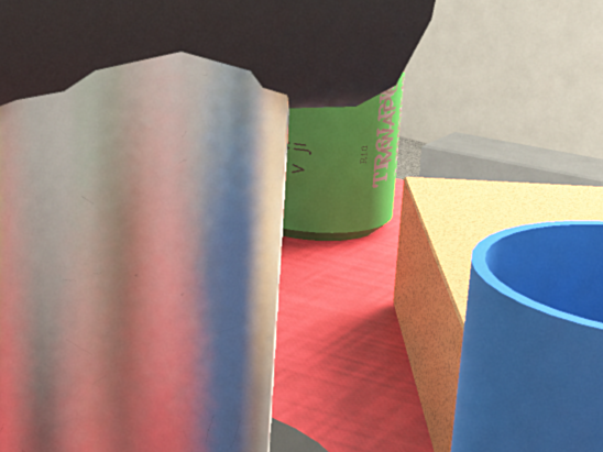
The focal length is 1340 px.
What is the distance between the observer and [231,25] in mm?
254

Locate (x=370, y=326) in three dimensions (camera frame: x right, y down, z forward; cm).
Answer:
(2.7, 4.0, 53.0)

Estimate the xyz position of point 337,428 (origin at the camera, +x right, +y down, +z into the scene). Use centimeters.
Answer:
(1.2, 6.7, 44.0)

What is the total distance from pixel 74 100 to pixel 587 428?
117 millimetres

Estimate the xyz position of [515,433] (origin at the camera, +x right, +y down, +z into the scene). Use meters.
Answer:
(0.043, 0.042, 0.266)

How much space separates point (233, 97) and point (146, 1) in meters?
0.031

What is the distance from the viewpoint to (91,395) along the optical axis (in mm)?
275

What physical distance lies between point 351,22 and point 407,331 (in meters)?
0.257

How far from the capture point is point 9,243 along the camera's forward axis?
0.272 metres

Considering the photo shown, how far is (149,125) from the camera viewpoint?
0.260 m

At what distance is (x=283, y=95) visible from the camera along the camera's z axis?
11.09 inches

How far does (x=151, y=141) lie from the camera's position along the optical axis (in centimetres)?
26.1

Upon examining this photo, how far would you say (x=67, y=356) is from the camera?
0.899 feet

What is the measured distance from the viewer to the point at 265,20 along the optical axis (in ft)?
0.837

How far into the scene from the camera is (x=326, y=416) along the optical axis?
0.449m
